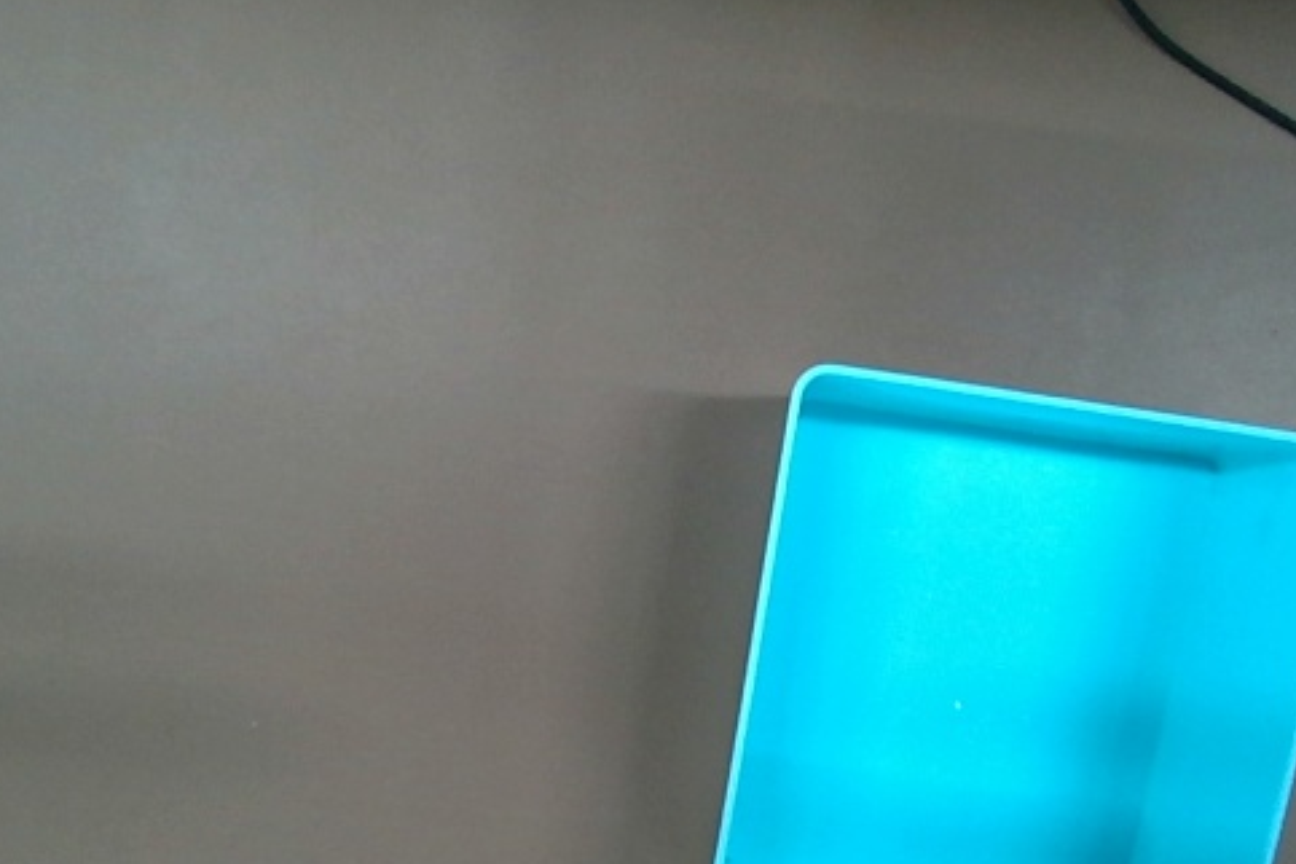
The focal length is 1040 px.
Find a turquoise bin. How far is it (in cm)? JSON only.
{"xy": [1045, 615], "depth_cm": 52.6}
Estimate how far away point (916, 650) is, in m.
0.532
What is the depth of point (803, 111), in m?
0.501
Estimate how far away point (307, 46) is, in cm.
50.8
